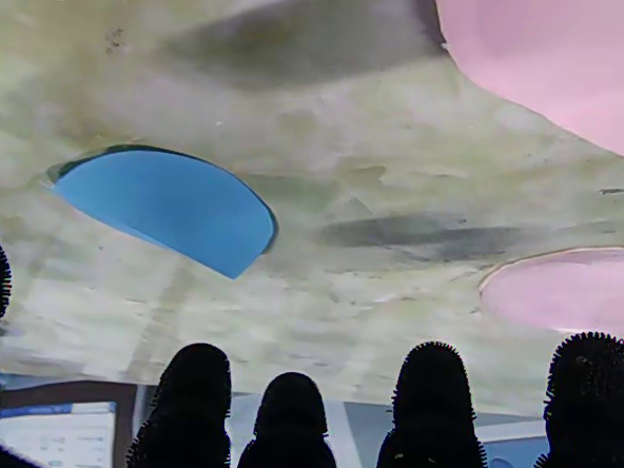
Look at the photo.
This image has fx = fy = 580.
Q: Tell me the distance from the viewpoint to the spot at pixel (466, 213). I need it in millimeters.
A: 180mm
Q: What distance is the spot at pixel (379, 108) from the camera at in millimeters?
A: 140mm
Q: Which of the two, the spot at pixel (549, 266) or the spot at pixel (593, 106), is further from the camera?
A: the spot at pixel (549, 266)
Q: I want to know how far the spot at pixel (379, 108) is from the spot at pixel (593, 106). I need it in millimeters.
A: 45mm
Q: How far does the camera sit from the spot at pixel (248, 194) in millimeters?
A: 186mm
